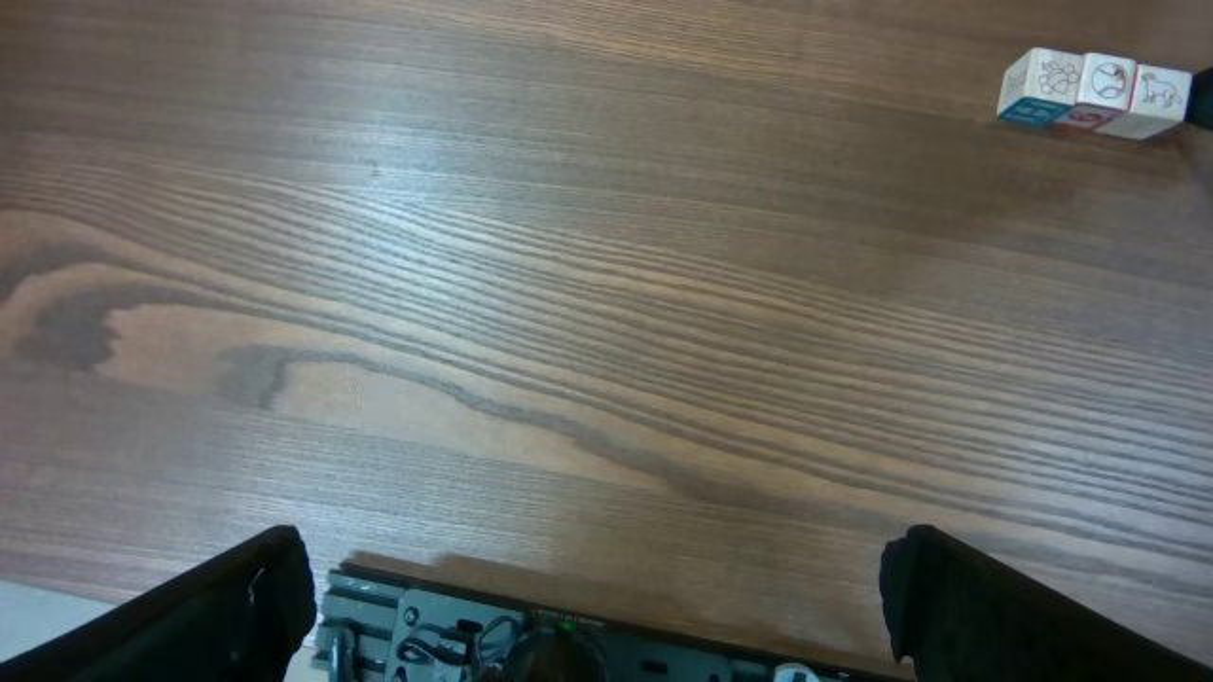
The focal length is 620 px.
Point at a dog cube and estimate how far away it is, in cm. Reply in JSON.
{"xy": [1164, 86], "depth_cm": 35.1}
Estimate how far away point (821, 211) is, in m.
0.388
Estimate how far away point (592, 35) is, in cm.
40.1
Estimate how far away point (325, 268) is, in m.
0.400
